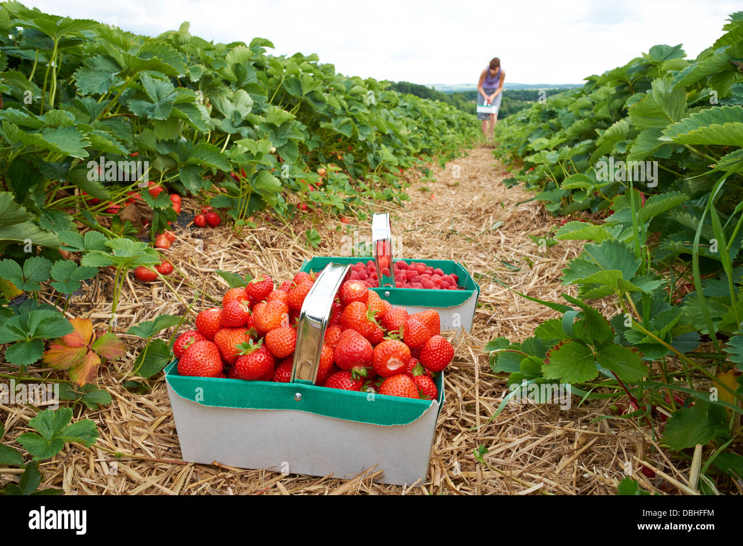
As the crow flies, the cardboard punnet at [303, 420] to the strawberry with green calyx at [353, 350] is 2.7in.
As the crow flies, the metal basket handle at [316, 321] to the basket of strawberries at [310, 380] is 2.2in.
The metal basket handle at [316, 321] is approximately 0.8in in width.
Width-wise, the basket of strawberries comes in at 9.0in.
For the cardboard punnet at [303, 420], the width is 8.3in.
